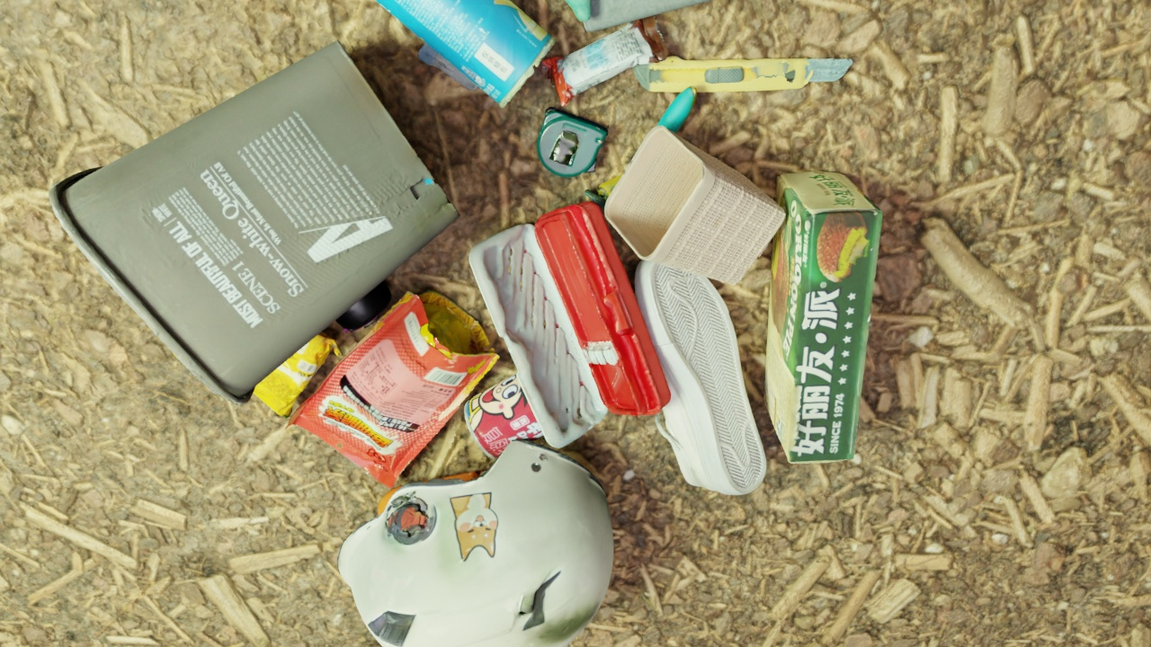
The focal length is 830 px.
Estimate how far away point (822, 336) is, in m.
0.70
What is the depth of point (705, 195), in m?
0.65
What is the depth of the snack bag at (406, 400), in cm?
80.2
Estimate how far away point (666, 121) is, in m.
0.70
